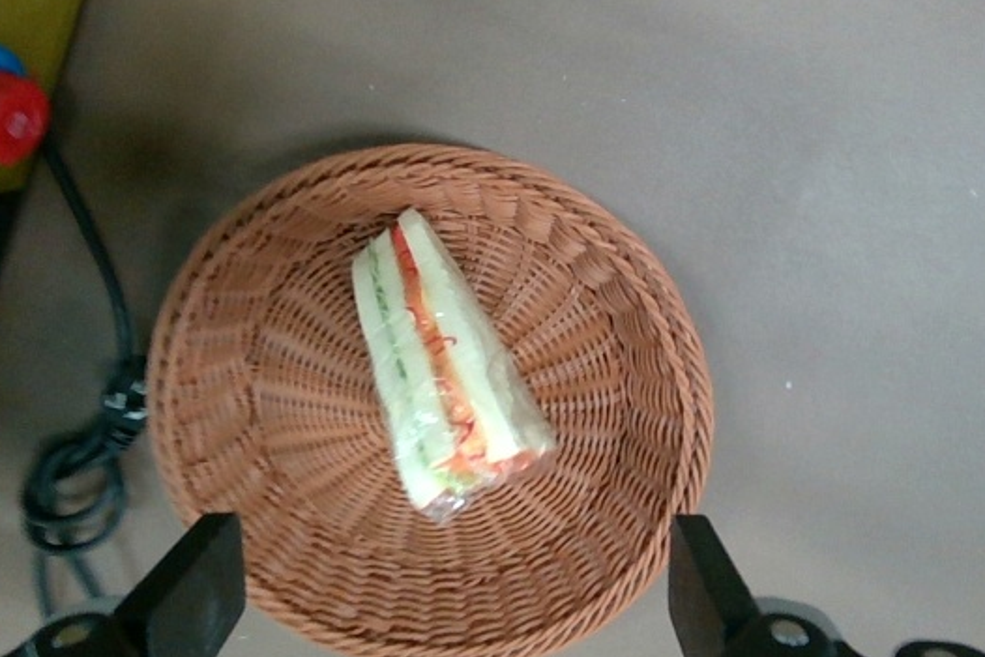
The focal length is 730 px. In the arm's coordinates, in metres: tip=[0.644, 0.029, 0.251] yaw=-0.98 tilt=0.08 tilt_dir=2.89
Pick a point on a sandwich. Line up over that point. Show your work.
Sandwich: pixel (441, 369)
Spot straight below the gripper: (515, 297)
Gap right in the image: about -0.028 m
Gap up in the image: about -0.014 m
Image right, in the arm's axes = (cos(yaw), sin(yaw)) = (cos(-0.98), sin(-0.98)) = (0.557, -0.830)
Image up, in the arm's axes = (-sin(yaw), cos(yaw)) = (0.830, 0.557)
Move = gap right * image right + gap up * image up = -0.028 * (0.557, -0.830) + (-0.014) * (0.830, 0.557) = (-0.027, 0.015) m
New position = tip + move = (0.644, 0.029) + (-0.027, 0.015) = (0.617, 0.044) m
Distance to move = sqrt((-0.027)^2 + 0.015^2) = 0.031 m
Already lined up (within 0.02 m)? 0.031 >= 0.02, so no
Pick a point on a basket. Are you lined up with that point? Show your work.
Basket: pixel (268, 397)
Spot straight below the gripper: (515, 297)
Gap right in the image: about -0.143 m
Gap up in the image: about -0.061 m
Image right, in the arm's axes = (cos(yaw), sin(yaw)) = (cos(-0.98), sin(-0.98)) = (0.557, -0.830)
Image up, in the arm's axes = (-sin(yaw), cos(yaw)) = (0.830, 0.557)
Move = gap right * image right + gap up * image up = -0.143 * (0.557, -0.830) + (-0.061) * (0.830, 0.557) = (-0.130, 0.085) m
New position = tip + move = (0.644, 0.029) + (-0.130, 0.085) = (0.514, 0.114) m
Distance to move = sqrt((-0.130)^2 + 0.085^2) = 0.155 m
Lined up (within 0.02 m)? 0.155 >= 0.02, so no
